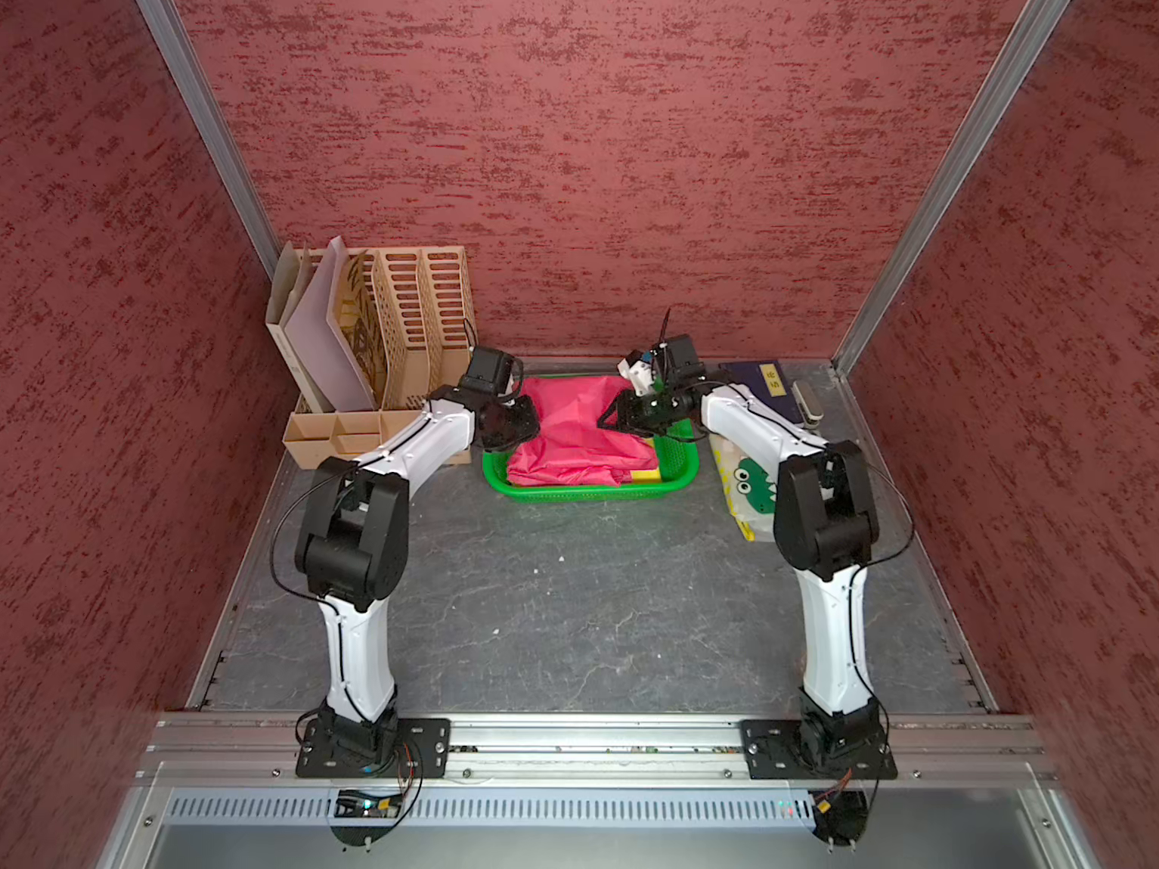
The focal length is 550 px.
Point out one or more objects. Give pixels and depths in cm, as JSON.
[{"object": "small grey white device", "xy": [805, 391], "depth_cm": 113.3}, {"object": "brown patterned book", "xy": [357, 315], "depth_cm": 102.7}, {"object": "aluminium front rail", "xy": [1004, 751], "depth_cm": 76.9}, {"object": "lilac folder", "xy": [311, 331], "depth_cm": 94.7}]
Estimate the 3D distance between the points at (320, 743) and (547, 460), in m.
0.52
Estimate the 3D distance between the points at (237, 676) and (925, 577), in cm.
114.0
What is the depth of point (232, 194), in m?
0.93
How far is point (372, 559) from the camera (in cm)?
52.9
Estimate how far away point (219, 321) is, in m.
0.90
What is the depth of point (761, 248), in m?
1.05
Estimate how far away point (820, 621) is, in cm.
62.7
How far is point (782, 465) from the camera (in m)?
0.59
